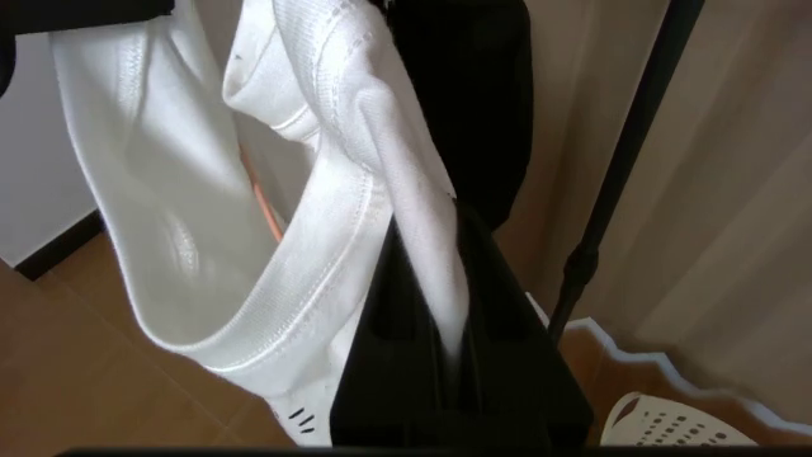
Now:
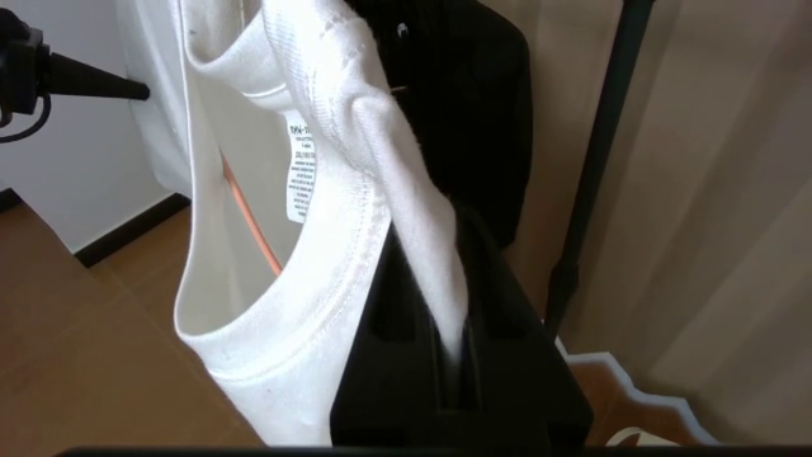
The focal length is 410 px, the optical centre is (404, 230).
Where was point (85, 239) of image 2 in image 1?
[24, 252]
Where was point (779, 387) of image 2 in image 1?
[755, 337]
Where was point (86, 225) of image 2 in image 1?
[23, 235]
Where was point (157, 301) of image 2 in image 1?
[118, 310]
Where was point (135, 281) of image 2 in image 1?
[89, 290]
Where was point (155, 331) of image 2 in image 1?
[120, 343]
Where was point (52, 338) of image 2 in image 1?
[0, 363]
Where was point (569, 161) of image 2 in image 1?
[553, 133]
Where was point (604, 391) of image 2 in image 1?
[589, 354]
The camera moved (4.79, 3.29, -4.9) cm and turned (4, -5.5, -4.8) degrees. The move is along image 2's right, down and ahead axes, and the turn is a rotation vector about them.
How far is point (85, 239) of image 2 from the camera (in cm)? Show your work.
Match in image 1: (24, 252)
Lens distortion: too large to triangulate
Estimated depth ≈ 164.4 cm
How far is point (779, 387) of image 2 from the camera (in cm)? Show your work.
Match in image 1: (755, 337)
Lens distortion: small
Corrected for the turn = (755, 337) rotated by (-4, 5.5, 4.8) degrees = (827, 415)
Shift in x = 827 - 779 = 48 px
Pixels from centre = 827 - 404 = 423 px
Depth = (focal length · move right - pixels from centre · move ahead) / shift = (410 · 4.79 - 423 · (-4.9)) / 48 = (1963.9 - (-2072.7)) / 48 = 4036.6 / 48 = 84.1 cm
